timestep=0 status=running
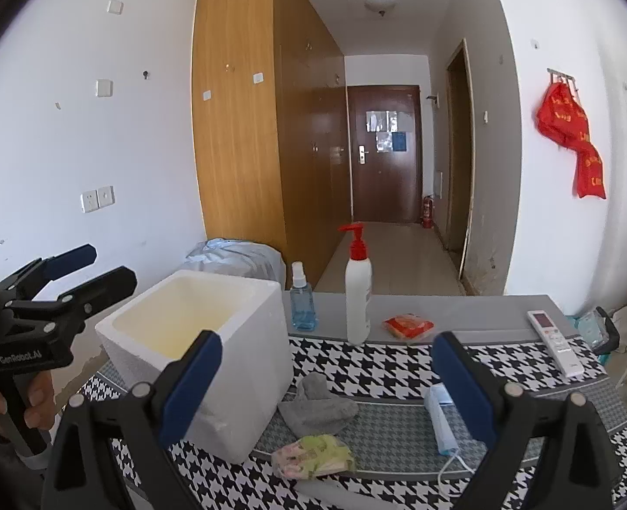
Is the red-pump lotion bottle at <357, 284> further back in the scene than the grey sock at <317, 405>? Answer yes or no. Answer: Yes
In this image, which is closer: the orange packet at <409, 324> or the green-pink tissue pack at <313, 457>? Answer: The green-pink tissue pack
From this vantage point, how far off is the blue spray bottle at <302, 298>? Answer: About 46.3cm
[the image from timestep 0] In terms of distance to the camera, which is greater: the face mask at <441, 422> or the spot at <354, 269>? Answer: The spot at <354, 269>
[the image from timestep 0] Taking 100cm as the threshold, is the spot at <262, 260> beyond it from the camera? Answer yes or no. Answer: Yes
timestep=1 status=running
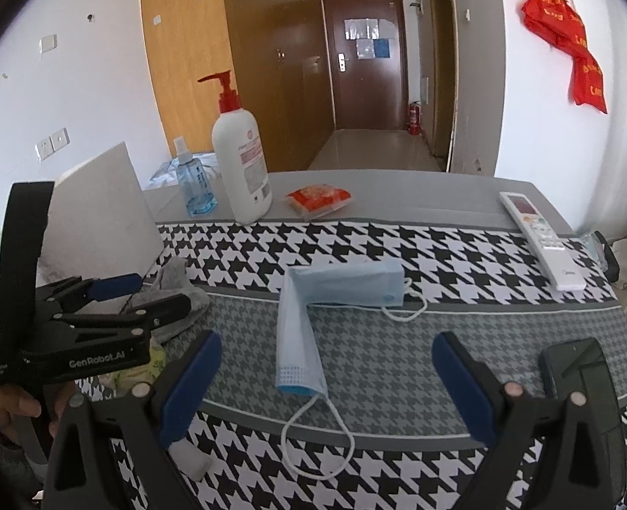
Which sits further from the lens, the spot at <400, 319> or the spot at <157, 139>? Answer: The spot at <157, 139>
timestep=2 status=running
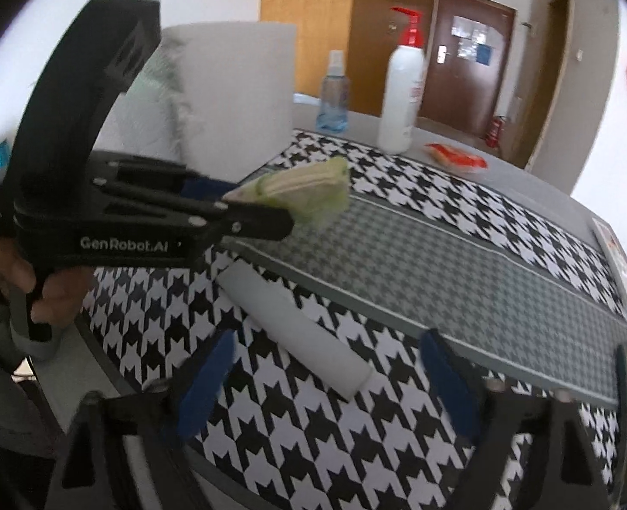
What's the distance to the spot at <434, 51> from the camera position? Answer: About 243.1cm
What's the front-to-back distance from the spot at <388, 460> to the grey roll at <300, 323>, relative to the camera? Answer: About 4.6cm
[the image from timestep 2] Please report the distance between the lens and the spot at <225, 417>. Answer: About 10.9cm
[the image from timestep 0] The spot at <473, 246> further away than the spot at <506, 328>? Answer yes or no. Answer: Yes
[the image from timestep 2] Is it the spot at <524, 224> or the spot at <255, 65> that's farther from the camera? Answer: The spot at <524, 224>
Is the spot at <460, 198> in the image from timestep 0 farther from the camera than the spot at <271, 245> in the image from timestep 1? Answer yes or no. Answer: Yes
